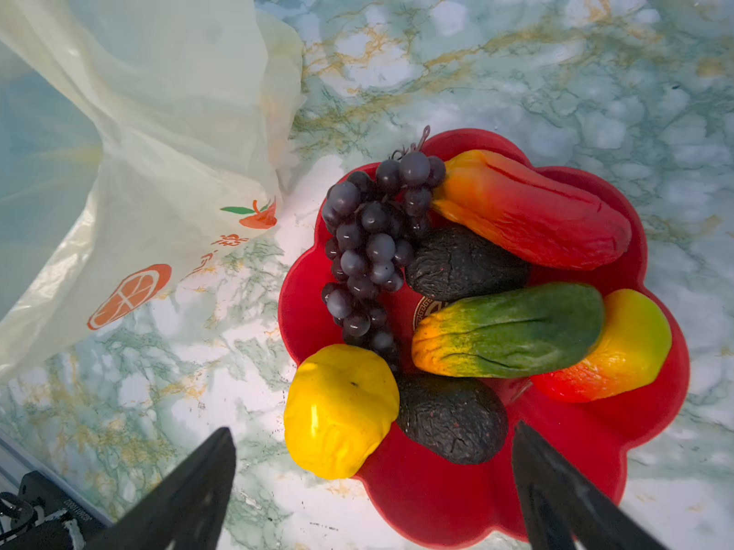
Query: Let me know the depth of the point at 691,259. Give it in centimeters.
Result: approximately 20 centimeters
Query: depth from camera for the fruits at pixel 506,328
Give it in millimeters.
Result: approximately 175 millimeters
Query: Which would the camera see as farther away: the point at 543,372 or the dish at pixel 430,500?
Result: the dish at pixel 430,500
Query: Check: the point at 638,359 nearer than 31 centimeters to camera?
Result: yes
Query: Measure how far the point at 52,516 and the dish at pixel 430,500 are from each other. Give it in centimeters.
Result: approximately 45 centimeters
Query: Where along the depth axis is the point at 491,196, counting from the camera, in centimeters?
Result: approximately 17 centimeters
